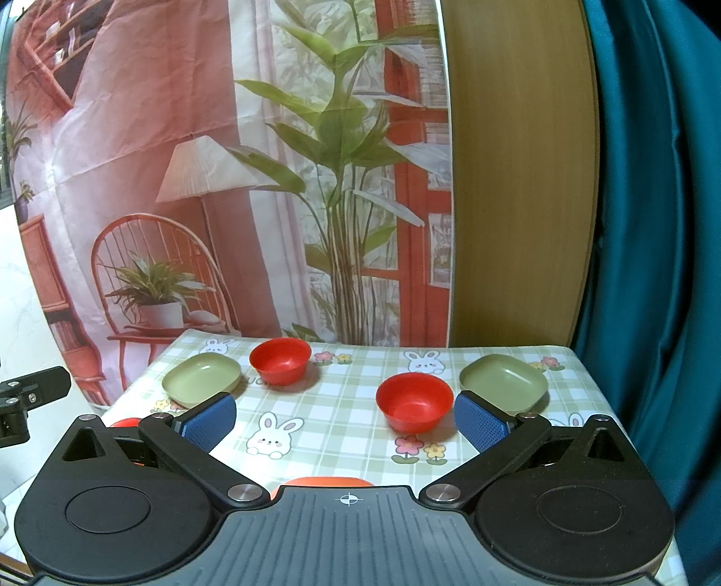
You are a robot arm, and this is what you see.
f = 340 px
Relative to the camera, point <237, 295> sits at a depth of 78.6 centimeters.
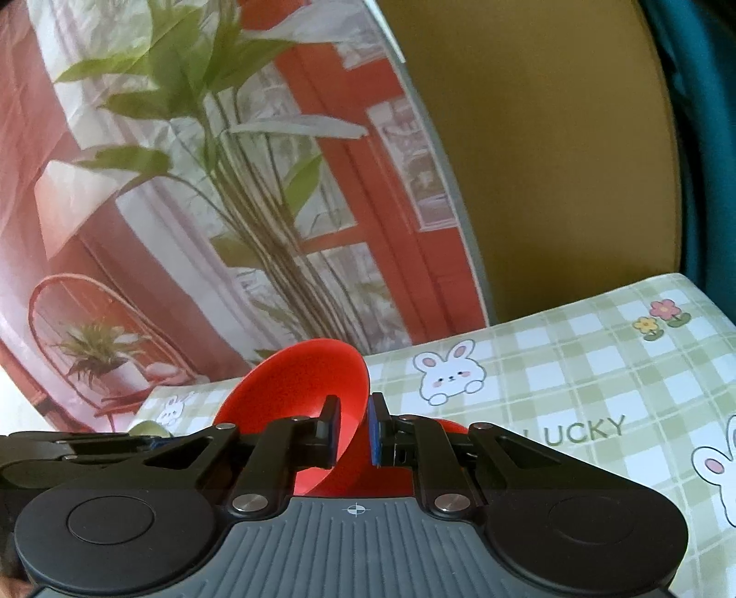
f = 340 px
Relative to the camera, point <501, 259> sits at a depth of 44.0 centimeters.
